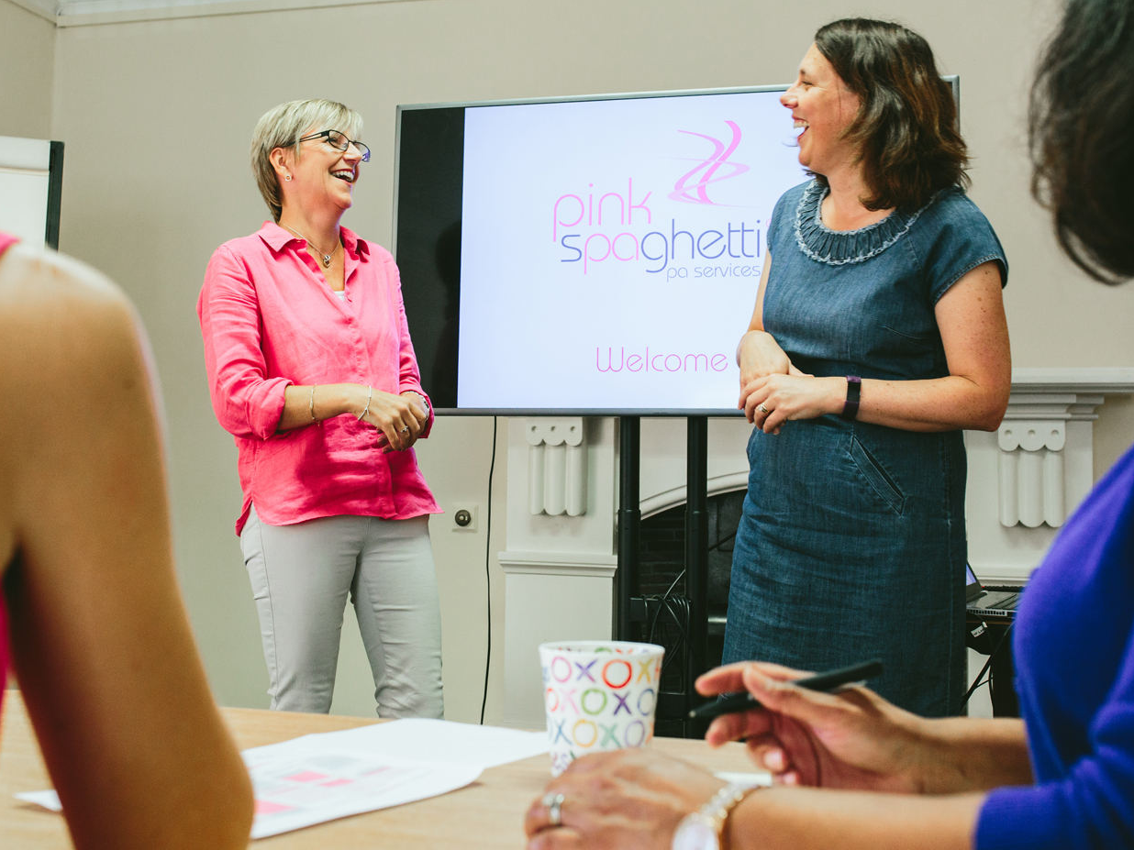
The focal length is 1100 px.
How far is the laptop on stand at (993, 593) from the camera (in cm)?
246.3
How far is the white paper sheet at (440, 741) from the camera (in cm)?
89.4
